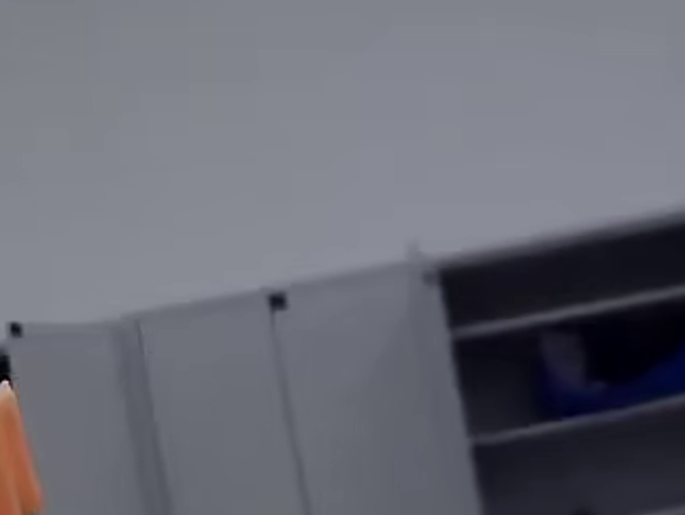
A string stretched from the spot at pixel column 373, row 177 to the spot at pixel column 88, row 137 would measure 988mm.
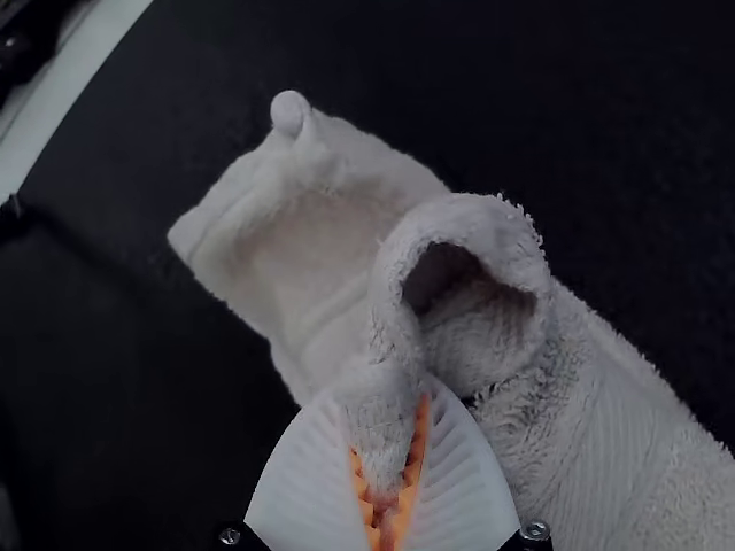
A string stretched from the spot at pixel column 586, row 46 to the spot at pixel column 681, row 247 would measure 87mm.
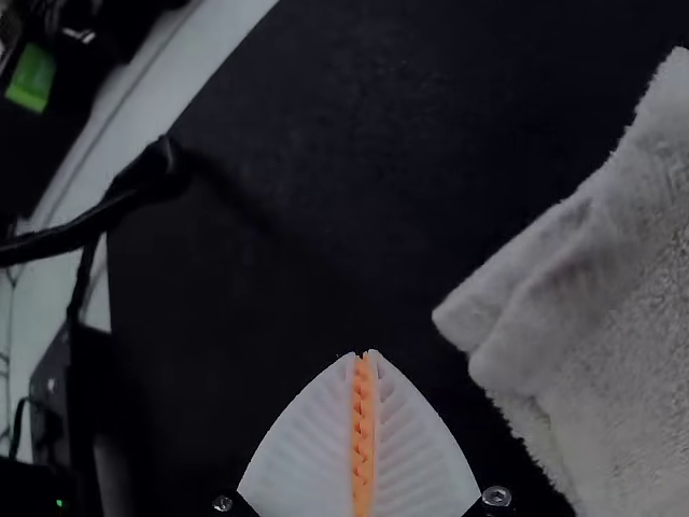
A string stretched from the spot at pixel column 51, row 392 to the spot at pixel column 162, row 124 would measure 246mm.
